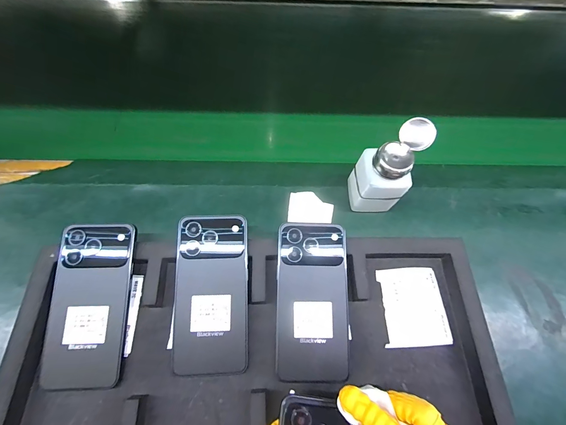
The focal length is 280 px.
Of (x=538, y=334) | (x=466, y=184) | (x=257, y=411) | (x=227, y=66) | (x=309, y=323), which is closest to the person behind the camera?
(x=257, y=411)

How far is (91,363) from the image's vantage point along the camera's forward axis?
0.903 feet

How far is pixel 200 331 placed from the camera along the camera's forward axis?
28.8cm

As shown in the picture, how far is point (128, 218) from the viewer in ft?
1.167

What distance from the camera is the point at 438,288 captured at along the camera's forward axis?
330mm

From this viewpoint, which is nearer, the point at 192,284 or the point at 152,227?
the point at 192,284

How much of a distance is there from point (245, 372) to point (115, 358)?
0.131m

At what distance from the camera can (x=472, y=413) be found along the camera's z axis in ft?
0.946

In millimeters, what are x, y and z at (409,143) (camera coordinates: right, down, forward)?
(134, -73, 298)

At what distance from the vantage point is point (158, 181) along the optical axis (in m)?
0.386

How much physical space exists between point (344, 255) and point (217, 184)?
0.196 metres

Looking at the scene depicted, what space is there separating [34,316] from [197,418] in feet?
0.633

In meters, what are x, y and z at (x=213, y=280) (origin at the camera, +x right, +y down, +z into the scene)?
(-0.075, 0.072, 0.301)

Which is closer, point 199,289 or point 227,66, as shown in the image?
point 199,289

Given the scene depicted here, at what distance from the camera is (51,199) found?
1.209 feet

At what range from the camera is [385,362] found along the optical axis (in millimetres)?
298

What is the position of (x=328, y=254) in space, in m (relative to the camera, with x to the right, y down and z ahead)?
(0.050, 0.046, 0.310)

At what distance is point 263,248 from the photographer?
325 millimetres

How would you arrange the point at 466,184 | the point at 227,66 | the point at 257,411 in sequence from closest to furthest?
the point at 257,411 → the point at 466,184 → the point at 227,66

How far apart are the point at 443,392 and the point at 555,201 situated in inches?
12.59

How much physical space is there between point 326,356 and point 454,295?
6.56 inches

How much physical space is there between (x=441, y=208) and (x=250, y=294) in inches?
11.07
